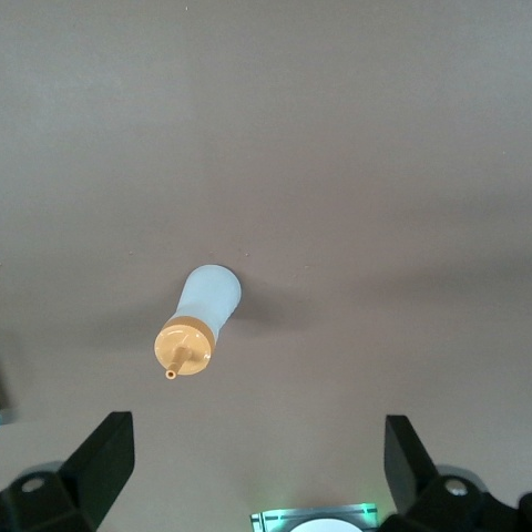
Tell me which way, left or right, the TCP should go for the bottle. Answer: left
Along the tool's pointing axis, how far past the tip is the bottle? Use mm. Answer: 227
